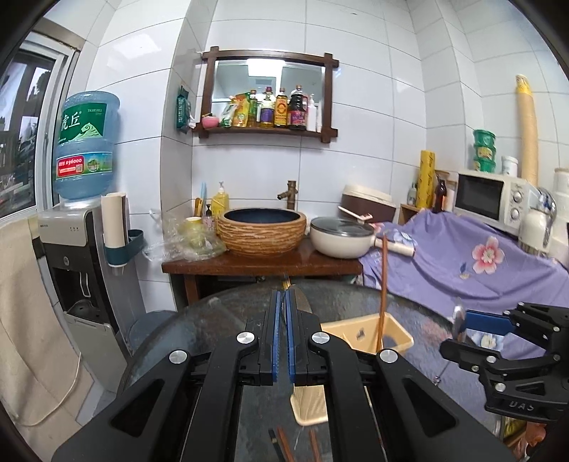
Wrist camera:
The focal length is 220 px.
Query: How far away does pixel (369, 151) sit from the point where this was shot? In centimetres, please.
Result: 116.9 cm
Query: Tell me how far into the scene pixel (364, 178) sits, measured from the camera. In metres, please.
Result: 1.216 m
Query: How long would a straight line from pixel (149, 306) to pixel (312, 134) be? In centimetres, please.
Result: 118.2 cm
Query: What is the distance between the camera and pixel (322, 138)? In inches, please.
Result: 42.8 in
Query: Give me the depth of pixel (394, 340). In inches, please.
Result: 9.8 in
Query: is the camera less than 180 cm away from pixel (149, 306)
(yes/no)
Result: yes
